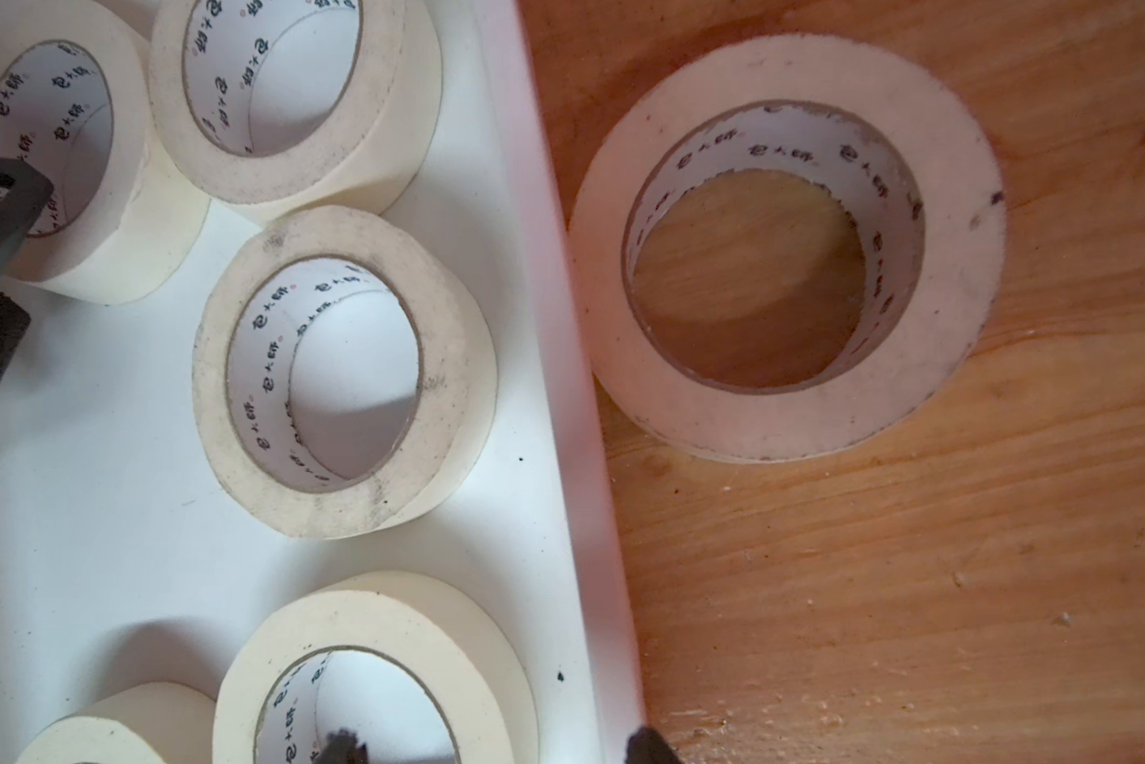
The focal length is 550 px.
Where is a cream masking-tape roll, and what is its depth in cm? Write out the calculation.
Location: (825, 109)
Opposite edges: (760, 38), (820, 454)
Span in the image = √((820 − 760)² + (454 − 38)²) = 420 px
True span ≈ 11.6 cm
Depth = focal length × true span / span in the image = 550 × 11.6 / 420 = 15.2 cm
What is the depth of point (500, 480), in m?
0.212
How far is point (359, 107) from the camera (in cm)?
18.9
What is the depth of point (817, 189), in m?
0.187
